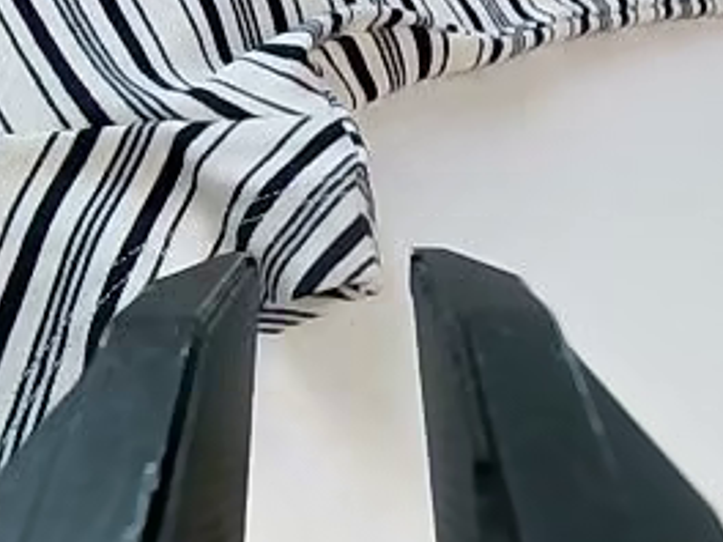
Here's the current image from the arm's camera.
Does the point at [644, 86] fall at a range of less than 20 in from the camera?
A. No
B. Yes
B
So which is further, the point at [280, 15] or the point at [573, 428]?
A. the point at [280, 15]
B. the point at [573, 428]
A
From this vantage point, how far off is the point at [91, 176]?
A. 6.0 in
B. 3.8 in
A
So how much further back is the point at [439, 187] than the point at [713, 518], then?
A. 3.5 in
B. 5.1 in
B
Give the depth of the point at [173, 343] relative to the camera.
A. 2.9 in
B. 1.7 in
A
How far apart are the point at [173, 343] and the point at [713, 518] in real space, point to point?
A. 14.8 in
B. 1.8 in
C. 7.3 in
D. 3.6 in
B
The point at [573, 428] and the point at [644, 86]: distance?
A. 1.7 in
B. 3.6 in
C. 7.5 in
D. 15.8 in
C
